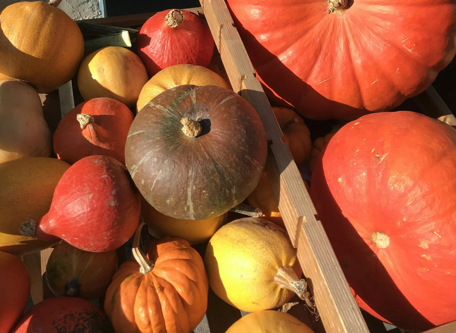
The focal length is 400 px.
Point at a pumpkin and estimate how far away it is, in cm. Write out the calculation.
Pixel: (196, 151)
Opposite edges: (132, 176), (262, 125)
Apparent size = √((262 − 132)² + (176 − 125)²) = 140 px
Real size ≈ 20.3 cm
Depth = focal length × real size ÷ apparent size = 400 × 20.3 ÷ 140 = 58.0 cm
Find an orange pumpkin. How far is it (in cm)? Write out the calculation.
Pixel: (294, 133)
Opposite edges: (282, 107), (306, 159)
Apparent size = √((306 − 282)² + (159 − 107)²) = 57 px
Real size ≈ 12.1 cm
Depth = focal length × real size ÷ apparent size = 400 × 12.1 ÷ 57 = 84.9 cm
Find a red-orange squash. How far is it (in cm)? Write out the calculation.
Pixel: (93, 130)
Opposite edges: (54, 147), (132, 114)
Apparent size = √((132 − 54)² + (147 − 114)²) = 85 px
Real size ≈ 15.5 cm
Depth = focal length × real size ÷ apparent size = 400 × 15.5 ÷ 85 = 72.9 cm
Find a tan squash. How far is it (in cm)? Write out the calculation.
Pixel: (178, 80)
Opposite edges: (141, 90), (219, 75)
Apparent size = √((219 − 141)² + (90 − 75)²) = 79 px
Real size ≈ 14.7 cm
Depth = focal length × real size ÷ apparent size = 400 × 14.7 ÷ 79 = 74.4 cm
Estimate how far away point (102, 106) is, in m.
0.737
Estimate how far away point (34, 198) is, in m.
0.652
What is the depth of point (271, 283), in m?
0.646
